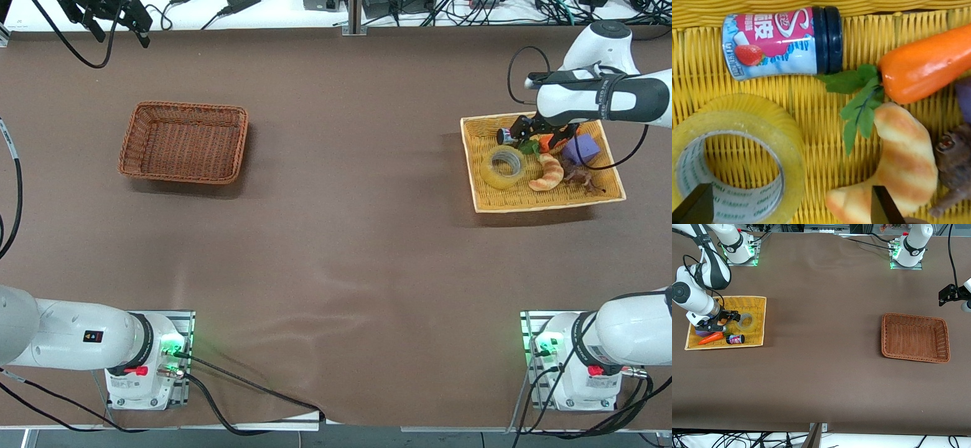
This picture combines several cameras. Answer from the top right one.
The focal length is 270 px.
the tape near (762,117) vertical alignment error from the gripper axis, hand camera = up: 0.039 m
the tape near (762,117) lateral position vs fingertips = left: 0.025 m
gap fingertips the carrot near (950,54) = 0.142 m
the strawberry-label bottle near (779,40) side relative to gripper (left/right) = left
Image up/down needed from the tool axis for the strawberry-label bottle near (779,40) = up
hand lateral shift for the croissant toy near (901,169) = right: 0.083 m
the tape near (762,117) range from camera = 0.195 m
